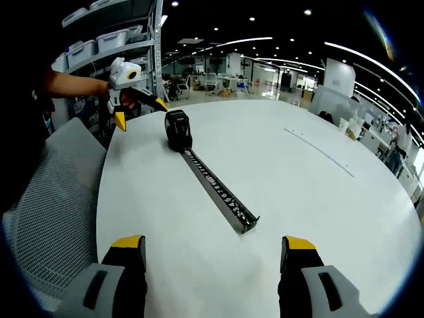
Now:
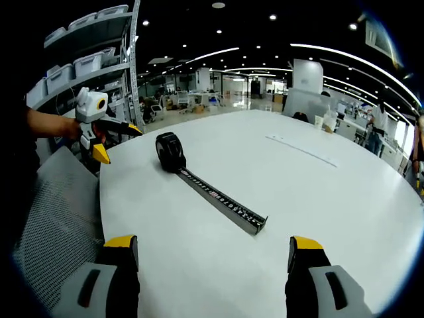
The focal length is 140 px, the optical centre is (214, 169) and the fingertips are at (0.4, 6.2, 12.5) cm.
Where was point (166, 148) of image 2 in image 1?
[173, 125]
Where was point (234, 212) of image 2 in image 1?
[225, 204]
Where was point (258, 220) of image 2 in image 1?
[249, 218]
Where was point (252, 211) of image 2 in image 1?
[245, 207]
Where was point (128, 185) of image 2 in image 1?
[132, 158]
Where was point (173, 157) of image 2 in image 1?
[179, 135]
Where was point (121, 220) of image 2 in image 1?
[117, 191]
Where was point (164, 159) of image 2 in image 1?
[171, 137]
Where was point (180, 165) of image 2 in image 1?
[186, 144]
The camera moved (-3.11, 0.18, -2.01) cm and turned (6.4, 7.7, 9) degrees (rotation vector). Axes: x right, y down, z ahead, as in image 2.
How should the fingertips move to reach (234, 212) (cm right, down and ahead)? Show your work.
In image 1: (225, 204)
Lens distortion: small
Without the rotation = (225, 204) rotated by (-6.4, -7.7, -9) degrees = (213, 220)
Disparity in x = 213 - 234 = -21 px
Pixels from centre = 213 - 214 = -1 px
Depth = (focal length * move right - pixels from centre * move ahead) / disparity = (140 * (-3.11) - (-1) * (-2.01)) / (-21) = (-435.4 - 2.01) / (-21) = -437.41 / (-21) = 20.8 cm
Right of the camera ≈ 3.2 cm
Down from the camera ≈ 6.8 cm
From the fingertips = (right, down, depth) - fingertips = (3.2, 6.8, 20.8) - (0.4, 6.2, 12.5) = (2.8, 0.6, 8.3) cm
If I closed now, would that point be between the fingertips? no
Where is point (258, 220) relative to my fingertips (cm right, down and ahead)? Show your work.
In image 1: (249, 218)
Lens distortion: too large to triangulate
Estimated depth ≈ 18.7 cm
Right of the camera ≈ 6.5 cm
Down from the camera ≈ 7.4 cm
From the fingertips = (right, down, depth) - fingertips = (6.5, 7.4, 18.7) - (0.4, 6.2, 12.5) = (6.1, 1.2, 6.2) cm
If I closed now, would that point be between the fingertips? no
